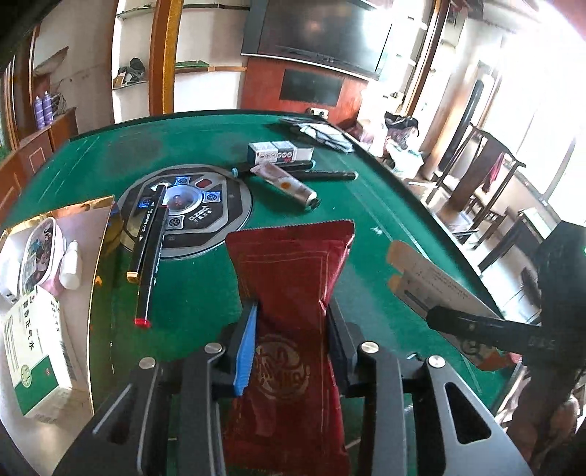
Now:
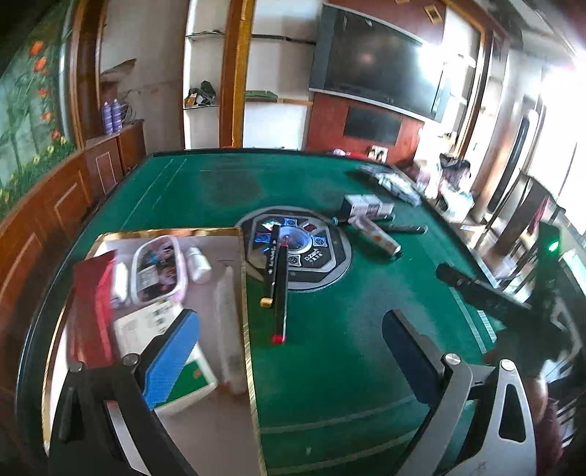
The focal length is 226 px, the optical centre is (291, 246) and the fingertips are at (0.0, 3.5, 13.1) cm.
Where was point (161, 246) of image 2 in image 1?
[43, 231]
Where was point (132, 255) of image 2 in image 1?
[24, 245]
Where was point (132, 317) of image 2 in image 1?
[10, 313]
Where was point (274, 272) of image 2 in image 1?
[145, 239]
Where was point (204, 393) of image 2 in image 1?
[63, 397]
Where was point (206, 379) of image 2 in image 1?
[57, 379]
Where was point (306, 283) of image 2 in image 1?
[185, 248]
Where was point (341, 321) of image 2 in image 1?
[225, 292]
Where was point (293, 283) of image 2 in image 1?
[169, 249]
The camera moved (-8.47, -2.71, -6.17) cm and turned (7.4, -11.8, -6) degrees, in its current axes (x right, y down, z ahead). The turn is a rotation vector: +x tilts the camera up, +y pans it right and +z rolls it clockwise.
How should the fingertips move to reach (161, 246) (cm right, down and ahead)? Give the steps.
In image 1: (43, 231)
Lens distortion: too large to triangulate
Depth ≈ 25.8 cm
Right of the camera ≈ -16.9 cm
Down from the camera ≈ 0.1 cm
Offset = (right, down, depth) − fingertips = (-16.9, 0.1, 25.8) − (0.0, 3.5, 13.1) = (-16.9, -3.4, 12.7) cm
Between the fingers? no
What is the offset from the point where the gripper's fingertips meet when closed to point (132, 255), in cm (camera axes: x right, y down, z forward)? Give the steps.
In image 1: (24, 245)
Lens distortion: too large to triangulate
Depth ≈ 26.5 cm
Right of the camera ≈ -22.9 cm
Down from the camera ≈ 1.3 cm
Offset = (right, down, depth) − fingertips = (-22.9, 1.3, 26.5) − (0.0, 3.5, 13.1) = (-22.9, -2.2, 13.4) cm
Between the fingers? no
